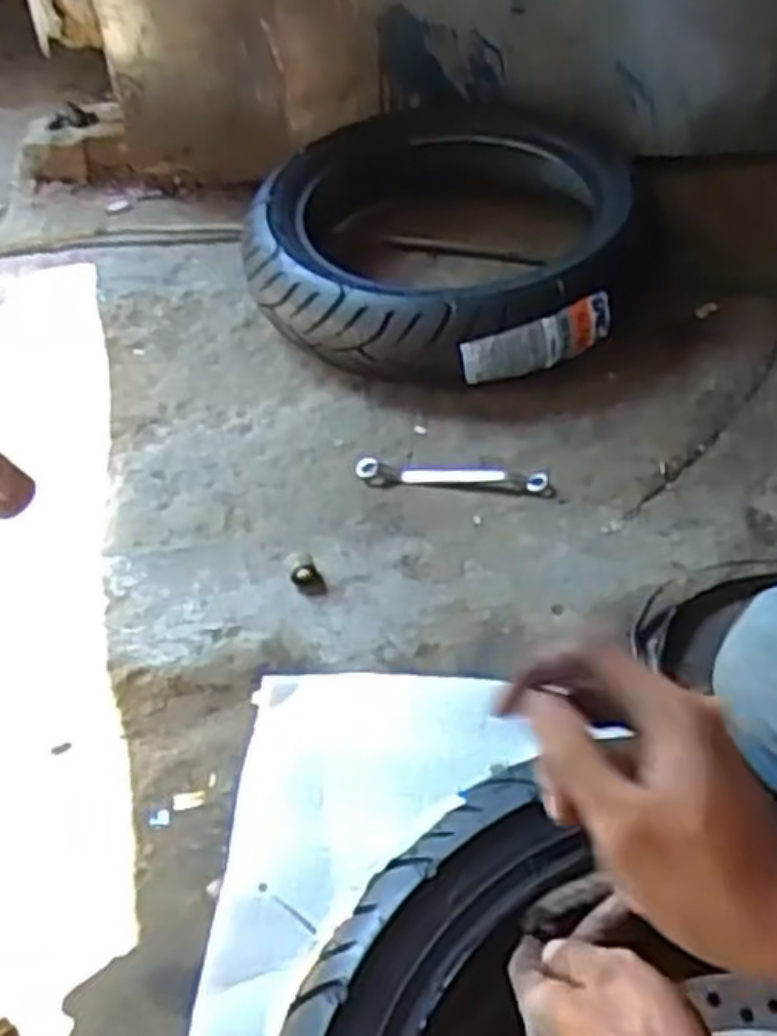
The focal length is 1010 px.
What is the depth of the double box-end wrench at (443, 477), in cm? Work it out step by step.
Edges: (354, 471), (554, 489)
Real size parallel to the image plane ≈ 20.6 cm
Size in pixels = √((554 − 354)² + (489 − 471)²) = 201 px
Distance from the camera = focal length × real size ÷ size in pixels = 1010 × 20.6 ÷ 201 = 103.5 cm
